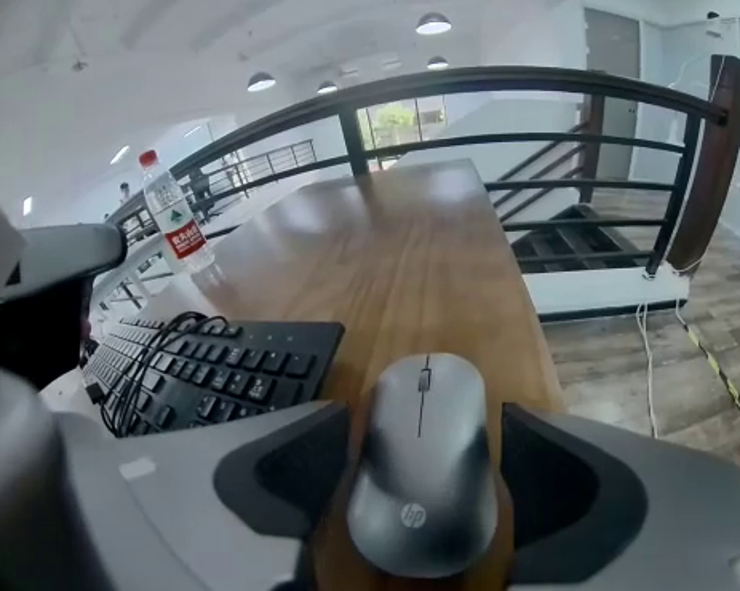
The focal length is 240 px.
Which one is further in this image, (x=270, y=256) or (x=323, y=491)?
(x=270, y=256)

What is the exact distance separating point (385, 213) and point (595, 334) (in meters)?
1.07

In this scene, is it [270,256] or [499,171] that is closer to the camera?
[270,256]

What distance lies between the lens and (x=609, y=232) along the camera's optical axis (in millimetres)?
1137

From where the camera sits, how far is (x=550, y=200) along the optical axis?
1.74 metres

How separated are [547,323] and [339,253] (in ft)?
3.39

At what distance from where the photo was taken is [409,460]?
2.93 inches

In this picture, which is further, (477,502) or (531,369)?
(531,369)

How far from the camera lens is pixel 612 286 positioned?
806mm

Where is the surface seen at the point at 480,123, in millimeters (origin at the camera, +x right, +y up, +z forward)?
(857, 1456, 1623)

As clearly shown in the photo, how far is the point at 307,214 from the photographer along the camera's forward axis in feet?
1.67

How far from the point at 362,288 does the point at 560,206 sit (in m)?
2.44

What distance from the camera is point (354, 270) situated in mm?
270

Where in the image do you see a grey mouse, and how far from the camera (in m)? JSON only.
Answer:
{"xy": [422, 468], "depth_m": 0.071}

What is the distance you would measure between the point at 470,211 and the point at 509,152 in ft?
6.60

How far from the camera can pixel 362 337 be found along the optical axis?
0.614 feet

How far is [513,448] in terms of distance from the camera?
6.6 centimetres

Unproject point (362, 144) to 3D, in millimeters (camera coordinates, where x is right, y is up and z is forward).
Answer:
(-47, 538, 796)
